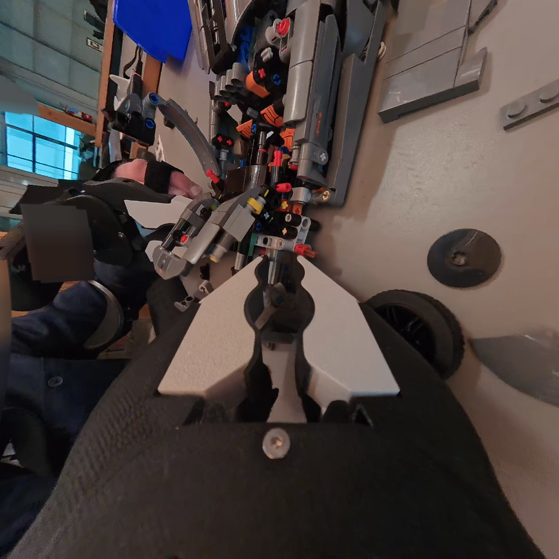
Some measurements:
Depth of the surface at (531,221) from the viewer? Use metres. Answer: About 0.083 m
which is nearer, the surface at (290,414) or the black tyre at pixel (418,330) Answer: The black tyre at pixel (418,330)
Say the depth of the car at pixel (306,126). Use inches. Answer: About 4.6 in
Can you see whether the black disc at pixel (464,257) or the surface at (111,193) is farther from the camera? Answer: The surface at (111,193)
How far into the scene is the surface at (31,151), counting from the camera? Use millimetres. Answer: About 4542 mm
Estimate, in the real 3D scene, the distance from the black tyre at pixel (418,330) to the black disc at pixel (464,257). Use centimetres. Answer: About 3.5 cm
